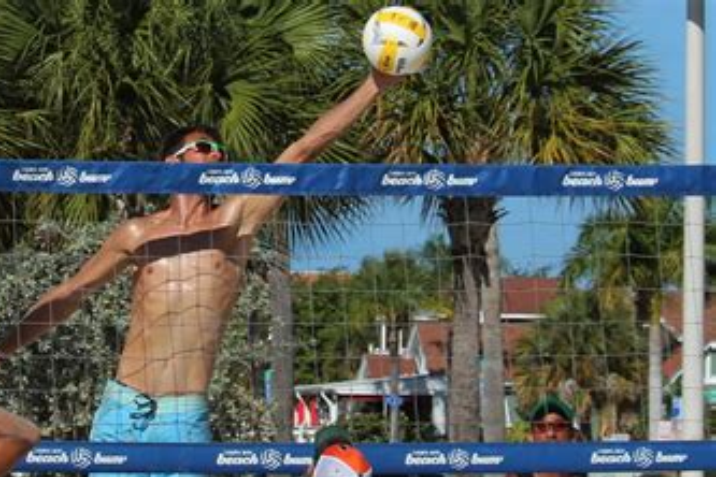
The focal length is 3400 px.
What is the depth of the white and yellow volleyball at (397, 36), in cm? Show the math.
Endpoints: (361, 41), (433, 41)
True size ≈ 28.0 cm
Size in the image = 433 - 361 = 72 px
Distance = focal length × true size / size in the image = 3400 × 28.0 / 72 = 1322.2 cm
